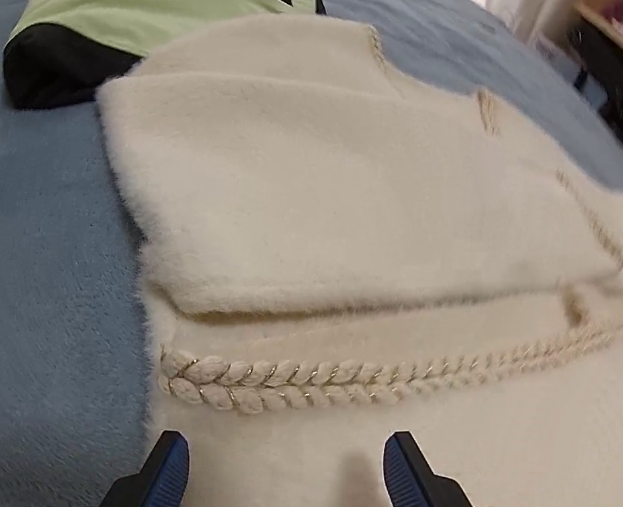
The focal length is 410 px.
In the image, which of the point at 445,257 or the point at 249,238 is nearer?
the point at 249,238

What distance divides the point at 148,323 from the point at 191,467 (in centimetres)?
5.9

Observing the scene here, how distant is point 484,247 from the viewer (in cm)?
23.6

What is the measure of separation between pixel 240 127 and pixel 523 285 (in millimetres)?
191

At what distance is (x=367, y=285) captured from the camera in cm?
18.1

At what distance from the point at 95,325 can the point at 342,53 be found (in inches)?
10.85

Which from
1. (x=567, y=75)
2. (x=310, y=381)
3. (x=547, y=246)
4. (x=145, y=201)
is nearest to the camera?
(x=310, y=381)

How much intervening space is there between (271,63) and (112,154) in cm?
12.9

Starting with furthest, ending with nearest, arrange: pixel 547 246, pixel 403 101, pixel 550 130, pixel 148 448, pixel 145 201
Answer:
pixel 550 130, pixel 403 101, pixel 547 246, pixel 145 201, pixel 148 448

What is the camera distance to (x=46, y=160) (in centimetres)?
19.2

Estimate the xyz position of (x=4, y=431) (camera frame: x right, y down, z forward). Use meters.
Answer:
(-0.107, 0.056, 0.102)

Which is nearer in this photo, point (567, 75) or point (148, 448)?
point (148, 448)

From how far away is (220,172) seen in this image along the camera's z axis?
0.640 feet

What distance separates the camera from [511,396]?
6.80 inches

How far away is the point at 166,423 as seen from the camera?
12.3 centimetres

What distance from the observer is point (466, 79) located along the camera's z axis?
1.570 ft

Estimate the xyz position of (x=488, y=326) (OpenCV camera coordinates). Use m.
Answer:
(0.093, 0.034, 0.196)

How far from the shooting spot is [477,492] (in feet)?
0.45

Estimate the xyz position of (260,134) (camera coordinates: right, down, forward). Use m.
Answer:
(-0.027, -0.068, 0.225)

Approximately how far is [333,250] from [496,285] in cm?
10.3

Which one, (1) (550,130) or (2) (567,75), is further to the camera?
(2) (567,75)

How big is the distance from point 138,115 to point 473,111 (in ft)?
1.11

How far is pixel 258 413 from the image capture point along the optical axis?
0.434 feet
